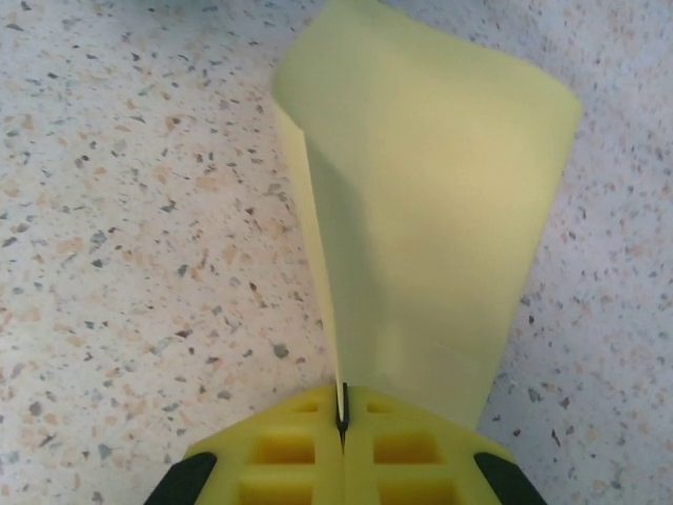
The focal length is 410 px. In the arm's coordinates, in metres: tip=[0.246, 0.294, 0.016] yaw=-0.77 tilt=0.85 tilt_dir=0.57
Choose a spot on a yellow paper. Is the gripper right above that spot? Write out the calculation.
Yellow paper: at (428, 141)
Spot straight below the gripper: (336, 409)
Gap right in the image ~ 0.027 m
Gap up in the image ~ 0.077 m
Image right, in the arm's axes = (cos(yaw), sin(yaw)) = (cos(-0.77), sin(-0.77)) = (0.718, -0.696)
Image up, in the arm's axes = (-sin(yaw), cos(yaw)) = (0.696, 0.718)
Move = gap right * image right + gap up * image up = 0.027 * (0.718, -0.696) + 0.077 * (0.696, 0.718) = (0.073, 0.036) m
Goal = tip + move = (0.246, 0.294) + (0.073, 0.036) = (0.319, 0.330) m
Distance to move = sqrt(0.073**2 + 0.036**2) = 0.081 m
Lined up (within 0.02 m)? 0.081 >= 0.02, so no
